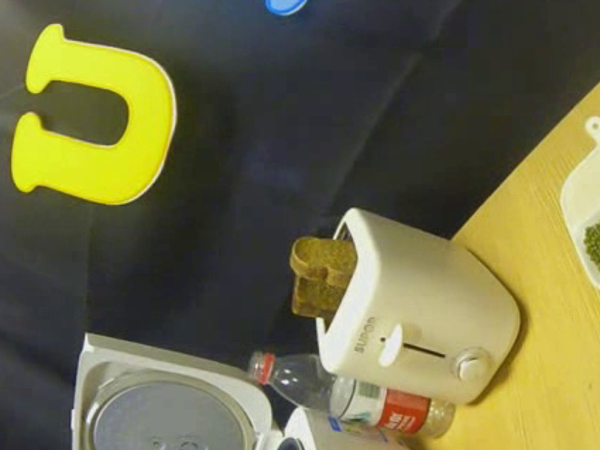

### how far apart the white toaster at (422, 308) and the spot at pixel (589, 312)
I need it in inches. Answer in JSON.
{"value_in": 5.4}

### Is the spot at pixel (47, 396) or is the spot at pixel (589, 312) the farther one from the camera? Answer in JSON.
{"value": "spot at pixel (47, 396)"}

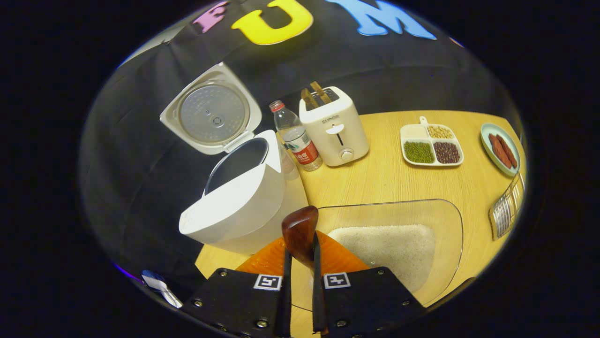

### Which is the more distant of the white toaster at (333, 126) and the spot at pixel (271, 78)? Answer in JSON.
{"value": "spot at pixel (271, 78)"}

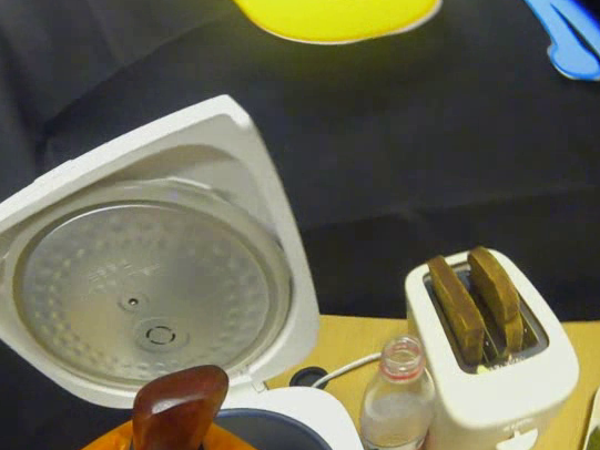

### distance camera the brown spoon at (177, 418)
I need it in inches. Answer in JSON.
{"value_in": 3.2}

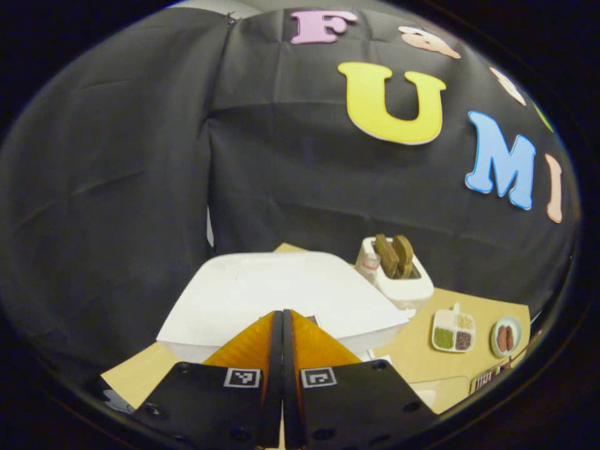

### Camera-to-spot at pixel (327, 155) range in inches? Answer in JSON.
{"value_in": 23.6}

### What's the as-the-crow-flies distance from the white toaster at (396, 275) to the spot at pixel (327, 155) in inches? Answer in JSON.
{"value_in": 17.5}

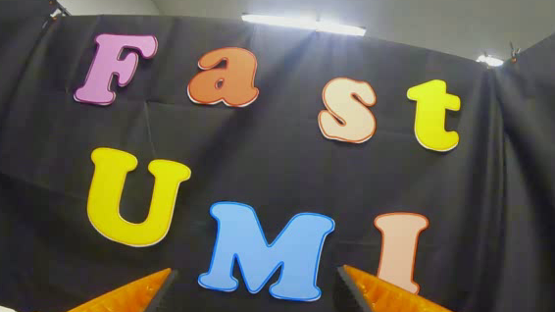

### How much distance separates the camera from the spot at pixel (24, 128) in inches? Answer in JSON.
{"value_in": 33.2}

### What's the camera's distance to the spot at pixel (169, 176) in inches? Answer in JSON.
{"value_in": 34.7}

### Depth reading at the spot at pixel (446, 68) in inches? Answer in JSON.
{"value_in": 40.2}

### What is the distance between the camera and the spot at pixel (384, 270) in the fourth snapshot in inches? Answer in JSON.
{"value_in": 15.8}

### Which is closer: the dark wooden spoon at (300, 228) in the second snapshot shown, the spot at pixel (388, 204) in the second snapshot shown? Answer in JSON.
{"value": "dark wooden spoon at (300, 228) in the second snapshot shown"}

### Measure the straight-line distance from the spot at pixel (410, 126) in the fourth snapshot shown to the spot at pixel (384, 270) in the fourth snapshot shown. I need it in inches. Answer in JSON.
{"value_in": 18.5}

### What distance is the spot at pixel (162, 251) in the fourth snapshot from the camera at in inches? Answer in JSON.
{"value_in": 24.7}

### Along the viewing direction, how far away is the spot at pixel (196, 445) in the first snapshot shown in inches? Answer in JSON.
{"value_in": 18.0}

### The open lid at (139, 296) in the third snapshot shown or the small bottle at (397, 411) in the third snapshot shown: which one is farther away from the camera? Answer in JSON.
{"value": "small bottle"}

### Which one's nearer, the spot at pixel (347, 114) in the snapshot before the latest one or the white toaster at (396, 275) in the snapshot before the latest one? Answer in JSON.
{"value": "white toaster at (396, 275) in the snapshot before the latest one"}

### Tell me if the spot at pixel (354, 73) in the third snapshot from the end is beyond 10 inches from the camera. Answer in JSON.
{"value": true}

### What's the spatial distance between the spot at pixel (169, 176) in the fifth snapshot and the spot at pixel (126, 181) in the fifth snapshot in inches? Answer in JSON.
{"value_in": 5.4}

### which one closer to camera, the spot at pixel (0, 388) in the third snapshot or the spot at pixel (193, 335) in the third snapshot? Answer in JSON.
{"value": "spot at pixel (193, 335) in the third snapshot"}

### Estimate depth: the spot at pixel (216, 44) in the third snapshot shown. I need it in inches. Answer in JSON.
{"value_in": 16.9}

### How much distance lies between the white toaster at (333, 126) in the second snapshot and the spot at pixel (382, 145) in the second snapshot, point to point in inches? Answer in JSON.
{"value_in": 6.6}

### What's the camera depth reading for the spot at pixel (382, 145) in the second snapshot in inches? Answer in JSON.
{"value_in": 13.9}

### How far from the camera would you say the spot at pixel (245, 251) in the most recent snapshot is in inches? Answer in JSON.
{"value_in": 33.3}

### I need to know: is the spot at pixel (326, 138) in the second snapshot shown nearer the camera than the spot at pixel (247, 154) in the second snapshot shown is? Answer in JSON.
{"value": true}

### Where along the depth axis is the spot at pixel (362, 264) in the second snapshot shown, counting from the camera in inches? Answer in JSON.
{"value_in": 3.1}

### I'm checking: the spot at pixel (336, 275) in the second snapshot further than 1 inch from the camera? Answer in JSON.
{"value": true}

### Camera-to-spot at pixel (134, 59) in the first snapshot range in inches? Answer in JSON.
{"value_in": 23.1}

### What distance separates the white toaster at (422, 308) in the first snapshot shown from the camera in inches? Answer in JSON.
{"value_in": 13.2}

